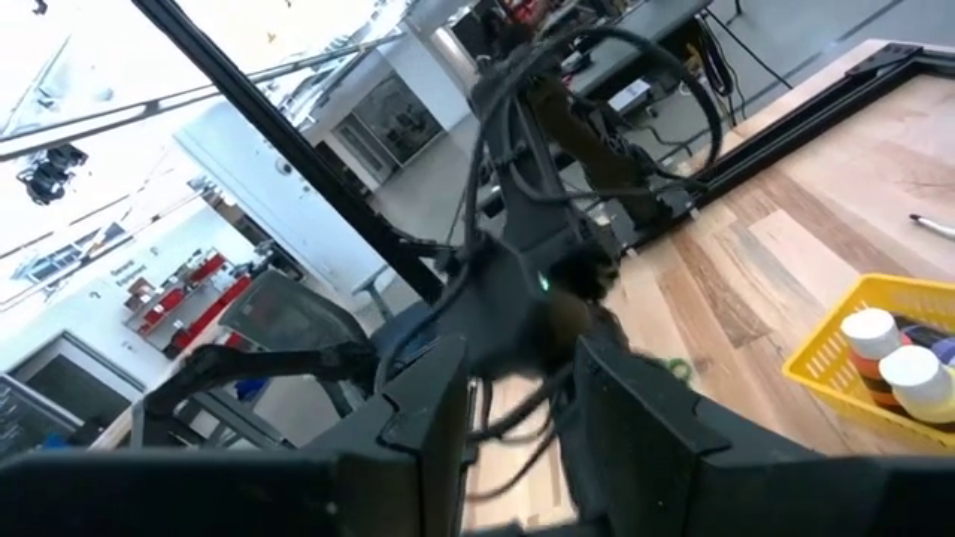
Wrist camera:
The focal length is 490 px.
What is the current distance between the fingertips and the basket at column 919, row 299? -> About 40.2 cm.
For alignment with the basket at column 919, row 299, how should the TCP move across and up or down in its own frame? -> Right: 31.7 cm and down: 8.9 cm.
